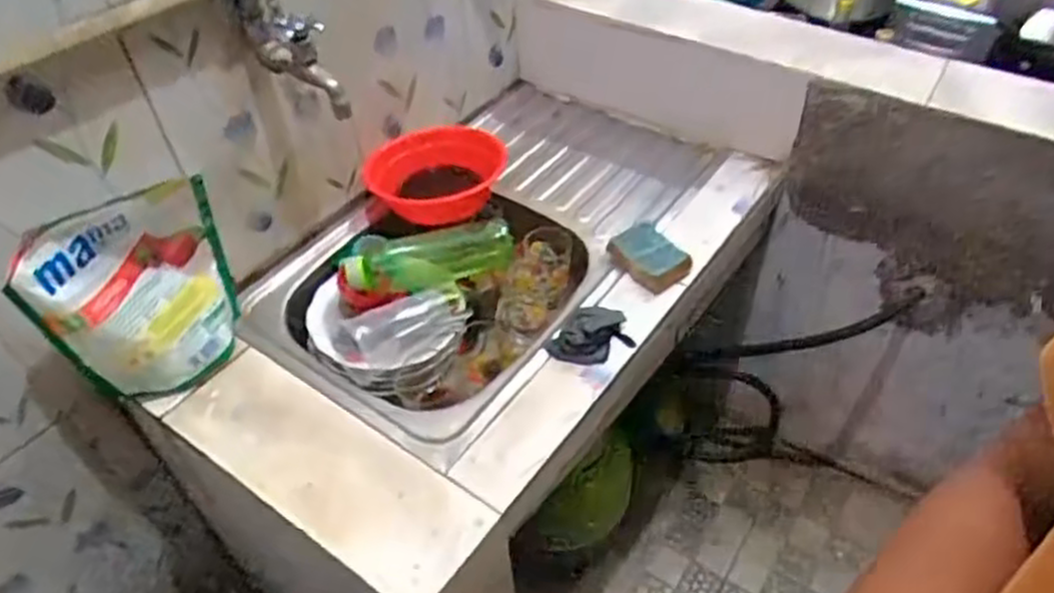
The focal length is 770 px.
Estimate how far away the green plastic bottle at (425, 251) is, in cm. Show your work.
Edges: (339, 266), (513, 242)
Real span ≈ 23.6 cm
Span in the image = √((513 - 339)² + (266 - 242)²) = 176 px
Distance from the camera = focal length · real span / span in the image = 770 · 23.6 / 176 = 103.2 cm
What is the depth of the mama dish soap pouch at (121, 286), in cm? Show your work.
Edges: (7, 297), (216, 226)
Real span ≈ 23.8 cm
Span in the image = √((216 - 7)² + (297 - 226)²) = 221 px
Distance from the camera = focal length · real span / span in the image = 770 · 23.8 / 221 = 82.9 cm
